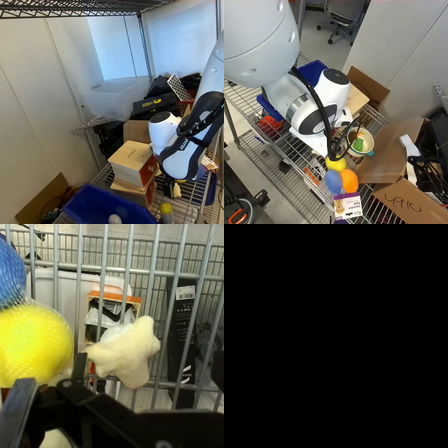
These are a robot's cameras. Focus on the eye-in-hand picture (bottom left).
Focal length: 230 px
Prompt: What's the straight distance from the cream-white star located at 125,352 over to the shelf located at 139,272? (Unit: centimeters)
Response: About 6.8 centimeters

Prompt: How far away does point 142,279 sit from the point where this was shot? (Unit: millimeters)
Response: About 854 millimeters

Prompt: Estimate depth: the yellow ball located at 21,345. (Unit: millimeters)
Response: About 161 millimeters

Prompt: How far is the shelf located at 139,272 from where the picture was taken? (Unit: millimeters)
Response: About 191 millimeters

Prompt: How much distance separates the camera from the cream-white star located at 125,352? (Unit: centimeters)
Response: About 17.8 centimeters

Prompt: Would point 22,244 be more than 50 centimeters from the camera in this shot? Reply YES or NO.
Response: YES

